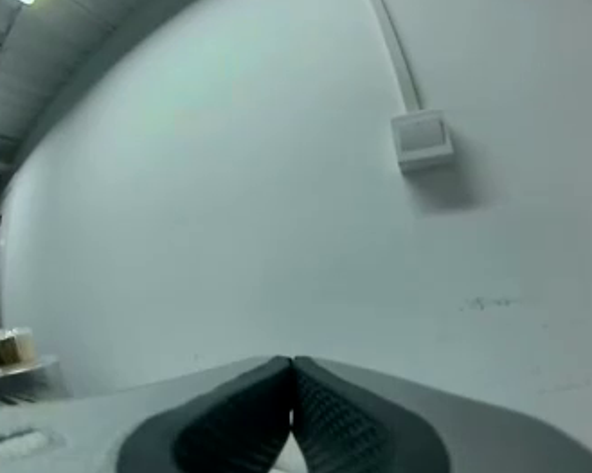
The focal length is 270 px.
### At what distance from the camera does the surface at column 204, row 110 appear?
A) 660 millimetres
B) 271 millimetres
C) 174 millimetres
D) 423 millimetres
A

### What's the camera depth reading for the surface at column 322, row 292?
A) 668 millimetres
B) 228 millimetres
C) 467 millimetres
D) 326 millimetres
C

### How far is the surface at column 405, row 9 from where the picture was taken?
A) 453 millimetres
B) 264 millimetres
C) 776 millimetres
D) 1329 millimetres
A

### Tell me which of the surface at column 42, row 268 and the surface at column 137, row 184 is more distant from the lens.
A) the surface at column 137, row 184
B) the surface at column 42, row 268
B

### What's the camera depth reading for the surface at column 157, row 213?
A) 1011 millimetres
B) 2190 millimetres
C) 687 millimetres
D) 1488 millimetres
C

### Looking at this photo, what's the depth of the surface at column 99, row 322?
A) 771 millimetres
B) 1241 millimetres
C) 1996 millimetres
A

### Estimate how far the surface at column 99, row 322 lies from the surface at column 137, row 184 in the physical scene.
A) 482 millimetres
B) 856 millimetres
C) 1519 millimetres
A

